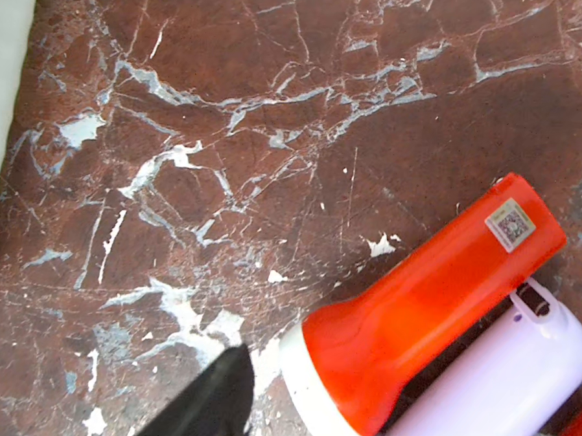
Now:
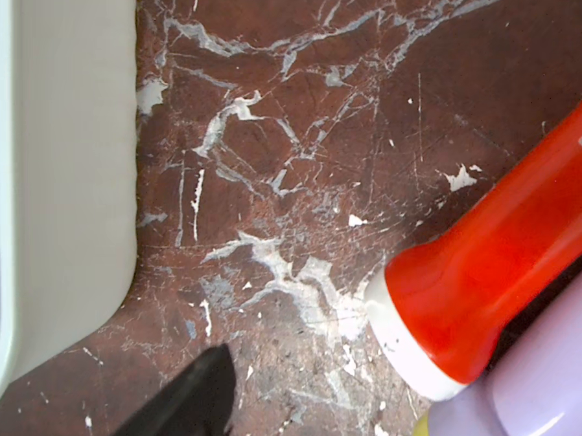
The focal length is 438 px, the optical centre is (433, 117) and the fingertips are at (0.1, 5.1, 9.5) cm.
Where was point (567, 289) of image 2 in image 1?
[462, 355]
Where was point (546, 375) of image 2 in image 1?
[439, 432]
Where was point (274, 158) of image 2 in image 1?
[203, 208]
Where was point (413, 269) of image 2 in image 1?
[331, 323]
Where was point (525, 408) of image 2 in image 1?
out of view
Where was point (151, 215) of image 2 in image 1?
[53, 252]
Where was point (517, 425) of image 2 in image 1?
out of view
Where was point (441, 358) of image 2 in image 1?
[347, 409]
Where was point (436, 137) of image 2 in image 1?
[364, 205]
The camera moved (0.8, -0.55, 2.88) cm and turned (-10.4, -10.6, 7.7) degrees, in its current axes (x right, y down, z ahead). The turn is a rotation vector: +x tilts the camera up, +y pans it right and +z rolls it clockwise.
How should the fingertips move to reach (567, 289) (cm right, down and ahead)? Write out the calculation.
Same point in image 1: (462, 355)
Lens distortion: small, but non-square pixels can throw off triangulation
Depth ~ 16.1 cm
Right of the camera ~ 4.9 cm
Down from the camera ~ 5.9 cm
Offset = (right, down, depth) - fingertips = (4.9, 5.9, 16.1) - (0.1, 5.1, 9.5) = (4.8, 0.8, 6.6) cm
Would the fingertips close on that exact spot? no
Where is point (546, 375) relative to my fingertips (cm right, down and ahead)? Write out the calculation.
Same point in image 1: (439, 432)
Lens distortion: small
Without the rotation = (439, 432) rotated by (10.4, 10.6, -7.7) degrees = (551, 322)
Parallax in y = 322 - 375 = -53 px
Pixels from centre = 322 - 117 = 205 px
Depth = (focal length * move down - pixels from centre * move ahead) / parallax = (438 * (-0.55) - 205 * 2.88) / (-53) = (-240.9 - 590.4) / (-53) = -831.3 / (-53) = 15.7 cm
Right of the camera ~ 4.1 cm
Down from the camera ~ 8.6 cm
Offset = (right, down, depth) - fingertips = (4.1, 8.6, 15.7) - (0.1, 5.1, 9.5) = (4.0, 3.5, 6.2) cm
Would the fingertips close on that exact spot? no
